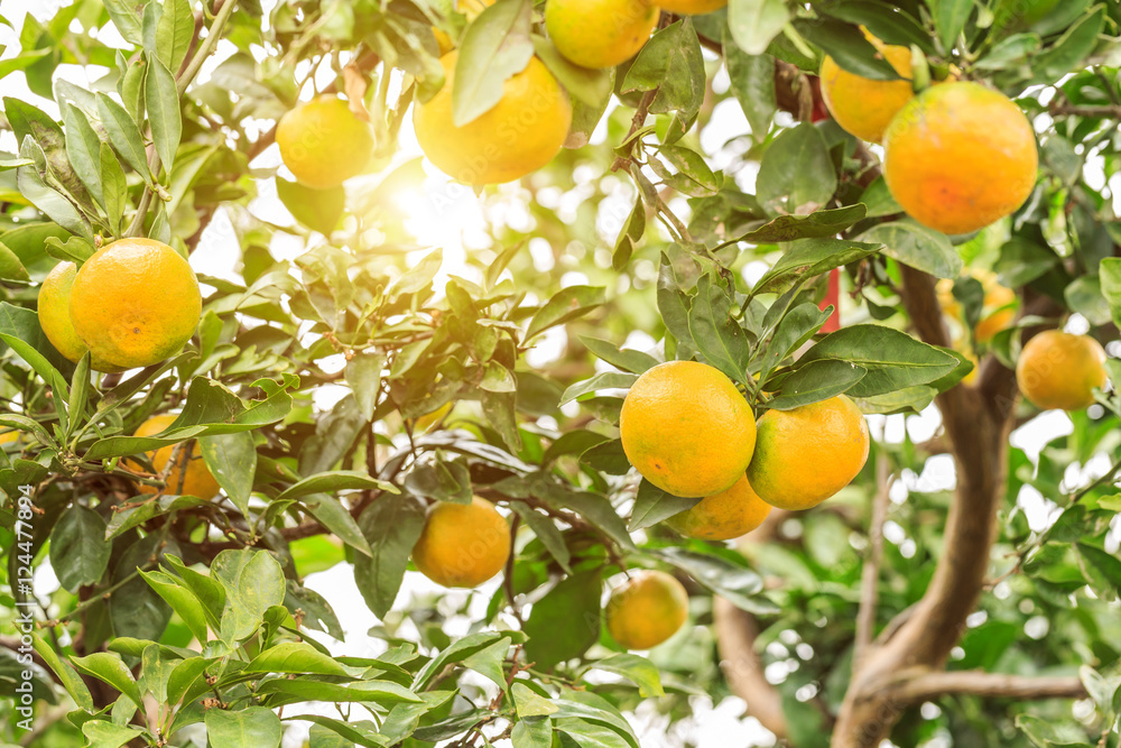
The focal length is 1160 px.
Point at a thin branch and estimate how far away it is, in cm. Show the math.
Pixel: (872, 562)
Edges: (857, 667), (886, 456)
Size in pixels = sqrt((886 - 857)**2 + (667 - 456)**2) = 213 px
Actual size ~ 21.1 cm
Depth = focal length * actual size / size in pixels = 1160 * 21.1 / 213 = 114.9 cm
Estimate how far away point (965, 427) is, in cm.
90.9
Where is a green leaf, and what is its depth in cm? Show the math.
Pixel: (333, 692)
Edges: (257, 690), (419, 696)
Size in pixels = sqrt((419 - 257)**2 + (696 - 690)**2) = 162 px
Actual size ~ 7.4 cm
Depth = focal length * actual size / size in pixels = 1160 * 7.4 / 162 = 53.0 cm
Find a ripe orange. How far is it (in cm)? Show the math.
Pixel: (497, 128)
Edges: (420, 146), (571, 110)
Size in pixels = sqrt((571 - 420)**2 + (146 - 110)**2) = 155 px
Actual size ~ 6.7 cm
Depth = focal length * actual size / size in pixels = 1160 * 6.7 / 155 = 50.1 cm
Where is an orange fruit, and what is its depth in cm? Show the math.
Pixel: (960, 157)
Edges: (883, 167), (1035, 147)
Size in pixels = sqrt((1035 - 883)**2 + (167 - 147)**2) = 153 px
Actual size ~ 6.3 cm
Depth = focal length * actual size / size in pixels = 1160 * 6.3 / 153 = 47.8 cm
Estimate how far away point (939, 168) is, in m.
0.477
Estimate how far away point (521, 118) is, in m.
0.489
